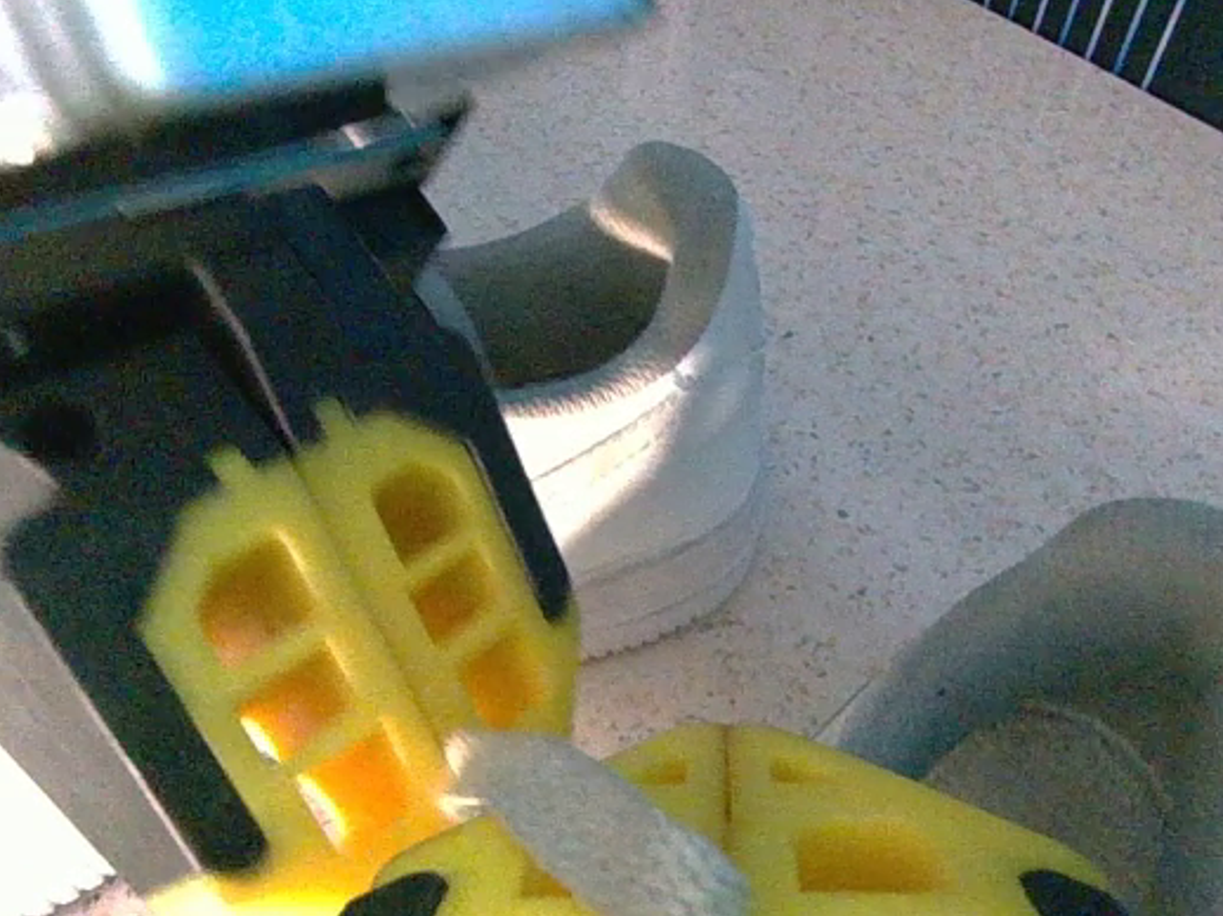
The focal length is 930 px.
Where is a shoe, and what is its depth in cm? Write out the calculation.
Pixel: (610, 315)
Edges: (564, 212), (736, 585)
Size in the image = √((736 - 564)² + (585 - 212)²) = 411 px
True size ≈ 10.6 cm
Distance from the camera = focal length × true size / size in the image = 930 × 10.6 / 411 = 24.0 cm
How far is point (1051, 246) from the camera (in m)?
0.38
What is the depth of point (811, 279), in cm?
35.5
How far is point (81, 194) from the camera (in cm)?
8.3
